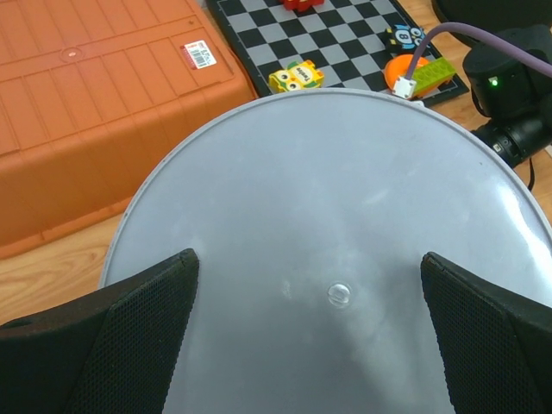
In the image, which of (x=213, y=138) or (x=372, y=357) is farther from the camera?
(x=213, y=138)

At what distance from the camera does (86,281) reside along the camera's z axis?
0.422 m

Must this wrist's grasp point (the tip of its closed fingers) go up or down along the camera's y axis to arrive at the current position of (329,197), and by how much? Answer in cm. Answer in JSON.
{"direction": "up", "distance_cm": 2.4}

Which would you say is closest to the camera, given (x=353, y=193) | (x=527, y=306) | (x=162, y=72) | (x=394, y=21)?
(x=527, y=306)

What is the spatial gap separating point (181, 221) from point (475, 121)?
22.38 inches

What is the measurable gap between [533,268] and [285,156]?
0.108m

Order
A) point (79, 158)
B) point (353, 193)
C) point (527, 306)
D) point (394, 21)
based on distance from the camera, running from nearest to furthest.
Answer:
point (527, 306) → point (353, 193) → point (79, 158) → point (394, 21)

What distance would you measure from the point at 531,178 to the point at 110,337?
1.963ft

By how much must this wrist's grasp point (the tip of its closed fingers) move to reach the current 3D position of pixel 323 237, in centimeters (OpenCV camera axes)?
(0.6, -0.8, -0.1)

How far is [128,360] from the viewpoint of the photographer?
0.320 ft

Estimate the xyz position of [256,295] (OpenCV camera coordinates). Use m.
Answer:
(-0.007, 0.033, 0.141)

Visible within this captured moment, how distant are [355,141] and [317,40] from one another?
0.484 meters

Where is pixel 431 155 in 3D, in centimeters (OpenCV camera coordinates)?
(6.6, -2.2, 15.3)

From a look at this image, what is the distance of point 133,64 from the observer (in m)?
0.423

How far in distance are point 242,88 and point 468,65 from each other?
237 mm

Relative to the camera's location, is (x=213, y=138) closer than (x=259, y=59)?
Yes

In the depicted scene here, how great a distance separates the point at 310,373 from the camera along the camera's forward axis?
0.435 ft

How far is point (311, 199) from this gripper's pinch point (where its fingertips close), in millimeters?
23

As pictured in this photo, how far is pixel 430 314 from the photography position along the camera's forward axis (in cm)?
13.2

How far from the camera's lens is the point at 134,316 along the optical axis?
101 millimetres

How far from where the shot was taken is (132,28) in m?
0.444

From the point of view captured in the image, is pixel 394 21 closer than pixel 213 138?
No

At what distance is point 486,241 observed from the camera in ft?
0.464

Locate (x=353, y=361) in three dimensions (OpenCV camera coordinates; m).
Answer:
(0.028, 0.056, 0.133)

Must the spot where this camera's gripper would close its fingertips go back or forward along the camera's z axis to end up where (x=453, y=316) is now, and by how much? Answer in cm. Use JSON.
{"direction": "back", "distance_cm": 3.6}

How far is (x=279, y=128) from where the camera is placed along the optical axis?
0.522ft

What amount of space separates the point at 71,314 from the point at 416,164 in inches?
5.16
